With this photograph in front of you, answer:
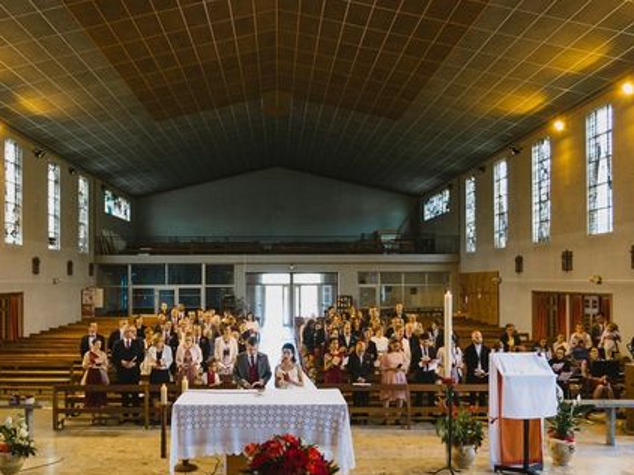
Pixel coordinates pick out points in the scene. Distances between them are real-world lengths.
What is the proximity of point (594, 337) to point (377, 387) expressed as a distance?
229 inches

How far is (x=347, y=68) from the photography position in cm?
1543

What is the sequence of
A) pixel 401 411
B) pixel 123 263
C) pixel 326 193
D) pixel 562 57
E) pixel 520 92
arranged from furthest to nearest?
pixel 326 193 > pixel 123 263 > pixel 520 92 > pixel 562 57 > pixel 401 411

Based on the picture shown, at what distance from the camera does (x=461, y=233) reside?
2368 centimetres

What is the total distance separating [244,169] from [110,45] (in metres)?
16.7

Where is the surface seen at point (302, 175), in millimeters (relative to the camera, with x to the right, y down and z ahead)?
(-674, -2814, 30013)

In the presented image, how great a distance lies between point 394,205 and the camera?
3008 cm

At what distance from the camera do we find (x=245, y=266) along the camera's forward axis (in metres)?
24.7

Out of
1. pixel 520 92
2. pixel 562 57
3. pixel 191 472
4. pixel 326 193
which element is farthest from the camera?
pixel 326 193

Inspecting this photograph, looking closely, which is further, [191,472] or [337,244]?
[337,244]

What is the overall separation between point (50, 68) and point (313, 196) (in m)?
17.9

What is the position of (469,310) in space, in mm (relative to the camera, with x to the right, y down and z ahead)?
(5172, 2500, 22588)

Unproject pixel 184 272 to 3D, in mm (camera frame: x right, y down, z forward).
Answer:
(-5139, 1366, 24980)

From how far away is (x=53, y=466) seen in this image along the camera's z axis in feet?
21.0

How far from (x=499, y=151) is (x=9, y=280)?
13.9 meters

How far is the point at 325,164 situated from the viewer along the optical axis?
27.6 meters

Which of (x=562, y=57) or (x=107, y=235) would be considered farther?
(x=107, y=235)

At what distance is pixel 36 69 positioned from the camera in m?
12.7

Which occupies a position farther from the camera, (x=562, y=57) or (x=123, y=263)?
(x=123, y=263)

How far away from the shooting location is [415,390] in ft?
27.2

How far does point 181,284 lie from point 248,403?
66.1 ft

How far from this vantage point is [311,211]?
29882mm

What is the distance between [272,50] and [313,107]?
4.36 m
